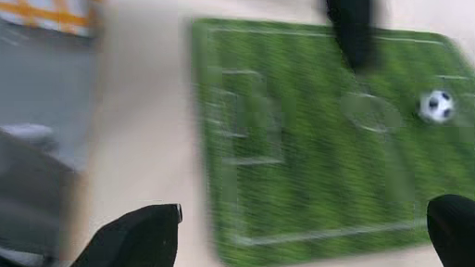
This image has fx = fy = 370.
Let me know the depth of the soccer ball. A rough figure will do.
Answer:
10 inches
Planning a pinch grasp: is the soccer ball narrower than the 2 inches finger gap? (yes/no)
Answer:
Yes
